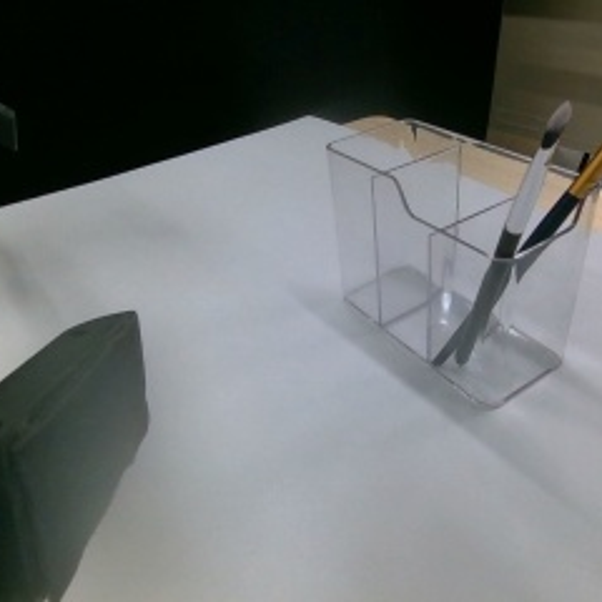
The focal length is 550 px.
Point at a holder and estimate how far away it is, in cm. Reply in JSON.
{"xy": [397, 196], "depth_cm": 25.0}
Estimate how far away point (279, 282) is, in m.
0.37
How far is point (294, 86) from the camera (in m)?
1.06
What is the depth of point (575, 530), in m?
0.21
